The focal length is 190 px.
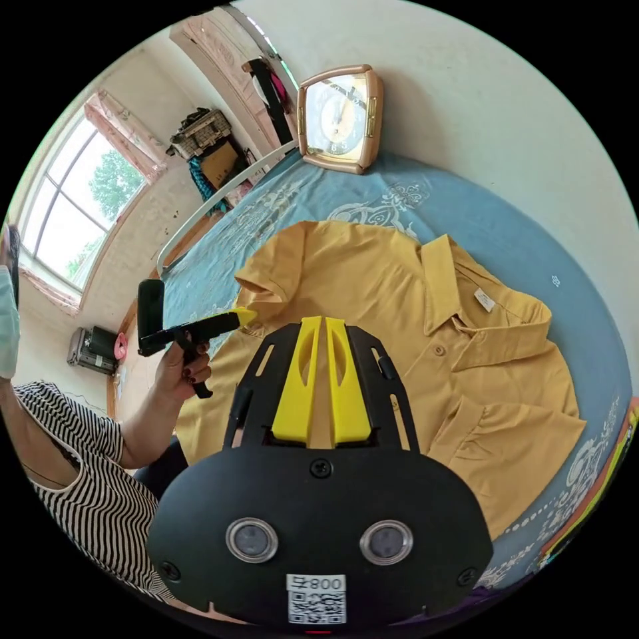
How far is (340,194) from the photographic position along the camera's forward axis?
1.828 feet

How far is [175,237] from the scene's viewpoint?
73.9cm

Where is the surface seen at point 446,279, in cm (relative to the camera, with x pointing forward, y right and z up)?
(28.9, 22.2, 8.5)

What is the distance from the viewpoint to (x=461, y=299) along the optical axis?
308mm

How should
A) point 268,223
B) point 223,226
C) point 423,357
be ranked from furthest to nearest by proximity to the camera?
point 223,226 > point 268,223 > point 423,357

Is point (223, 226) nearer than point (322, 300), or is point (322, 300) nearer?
point (322, 300)

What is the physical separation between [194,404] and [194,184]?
356.9 cm

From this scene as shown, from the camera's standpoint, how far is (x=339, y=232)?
18.19 inches

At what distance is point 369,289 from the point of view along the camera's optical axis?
396 millimetres

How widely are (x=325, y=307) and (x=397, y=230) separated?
0.254m

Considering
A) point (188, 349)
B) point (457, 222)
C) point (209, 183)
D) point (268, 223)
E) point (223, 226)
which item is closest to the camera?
point (188, 349)

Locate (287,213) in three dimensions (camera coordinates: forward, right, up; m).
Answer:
(0.616, -0.133, 0.420)

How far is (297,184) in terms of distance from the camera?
2.228 ft

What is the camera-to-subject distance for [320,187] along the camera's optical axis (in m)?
0.612

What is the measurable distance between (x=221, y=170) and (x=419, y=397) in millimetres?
3005

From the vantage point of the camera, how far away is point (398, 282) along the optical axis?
375 mm

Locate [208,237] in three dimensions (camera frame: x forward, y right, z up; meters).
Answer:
(0.793, -0.586, 0.453)

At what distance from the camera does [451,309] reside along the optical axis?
0.283 meters

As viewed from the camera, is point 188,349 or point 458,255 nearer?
point 188,349

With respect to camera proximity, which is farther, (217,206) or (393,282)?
(217,206)

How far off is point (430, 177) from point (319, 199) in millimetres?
399

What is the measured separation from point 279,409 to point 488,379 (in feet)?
1.191

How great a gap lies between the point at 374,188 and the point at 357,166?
138 mm
